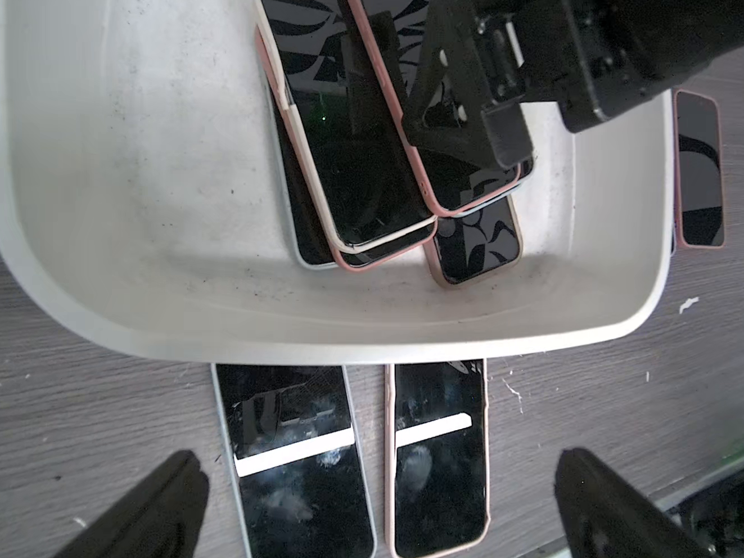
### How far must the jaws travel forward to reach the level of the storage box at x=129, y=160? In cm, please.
14.4 centimeters along the approach axis.

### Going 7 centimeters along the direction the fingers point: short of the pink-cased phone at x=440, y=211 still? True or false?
True.

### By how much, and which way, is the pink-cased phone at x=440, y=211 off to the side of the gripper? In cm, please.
My estimate is 4.2 centimeters to the right.

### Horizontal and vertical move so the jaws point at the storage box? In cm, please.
Slide 13.1 centimeters to the left and 4.2 centimeters up.

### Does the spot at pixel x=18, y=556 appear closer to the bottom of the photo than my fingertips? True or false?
True.

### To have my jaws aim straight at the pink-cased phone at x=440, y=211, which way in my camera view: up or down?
Up, in the image.

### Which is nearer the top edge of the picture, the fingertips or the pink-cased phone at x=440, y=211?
The pink-cased phone at x=440, y=211 is closer to the top edge than the fingertips.

